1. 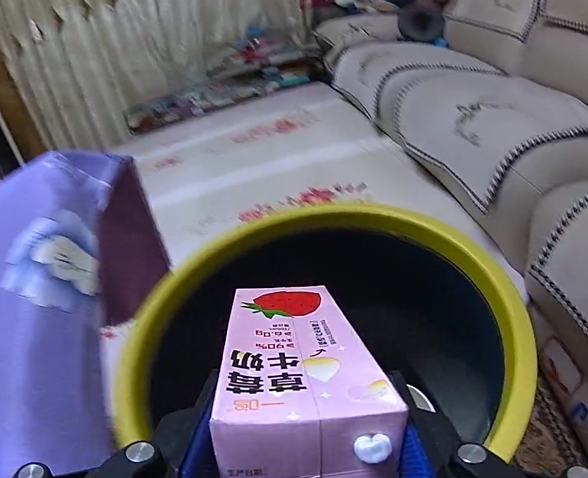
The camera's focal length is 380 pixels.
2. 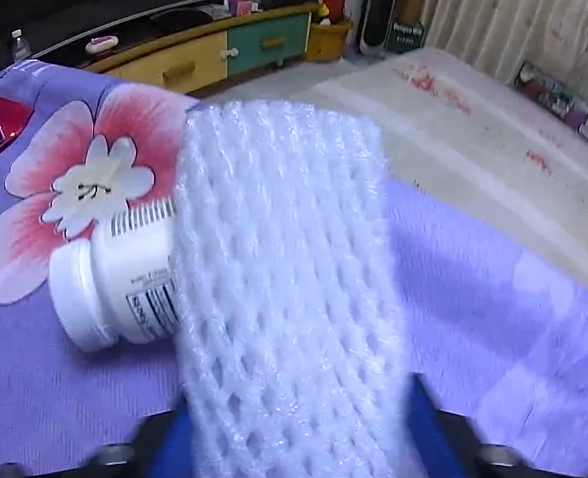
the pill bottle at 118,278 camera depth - 4in
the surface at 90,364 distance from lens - 5in
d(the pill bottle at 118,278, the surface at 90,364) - 2in
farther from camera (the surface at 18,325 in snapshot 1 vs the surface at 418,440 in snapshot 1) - the surface at 18,325 in snapshot 1
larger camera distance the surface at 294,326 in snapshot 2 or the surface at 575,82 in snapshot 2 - the surface at 575,82 in snapshot 2
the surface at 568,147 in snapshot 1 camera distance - 26in
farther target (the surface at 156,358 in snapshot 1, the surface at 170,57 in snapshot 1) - the surface at 170,57 in snapshot 1
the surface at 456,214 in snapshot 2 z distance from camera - 6in
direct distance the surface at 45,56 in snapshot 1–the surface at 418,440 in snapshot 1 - 121in
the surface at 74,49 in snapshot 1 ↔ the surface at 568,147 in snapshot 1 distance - 113in
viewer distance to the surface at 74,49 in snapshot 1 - 84in
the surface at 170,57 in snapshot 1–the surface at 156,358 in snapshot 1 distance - 110in
